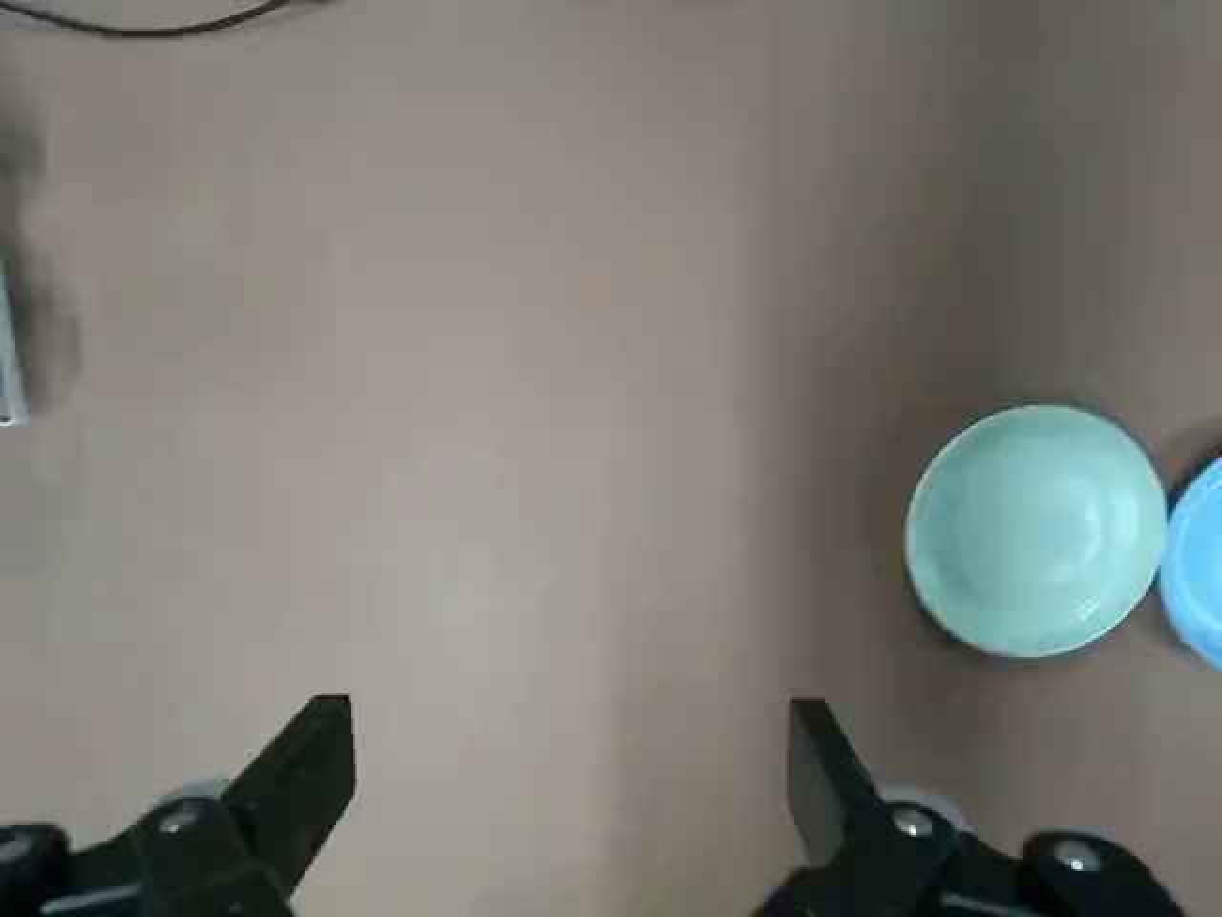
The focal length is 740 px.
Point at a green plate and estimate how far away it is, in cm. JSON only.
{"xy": [1037, 514], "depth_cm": 59.2}
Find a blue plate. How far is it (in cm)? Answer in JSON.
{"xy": [1190, 583], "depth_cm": 59.8}
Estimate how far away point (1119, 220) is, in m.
0.57
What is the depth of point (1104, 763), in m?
0.62
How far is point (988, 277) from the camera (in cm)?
57.7
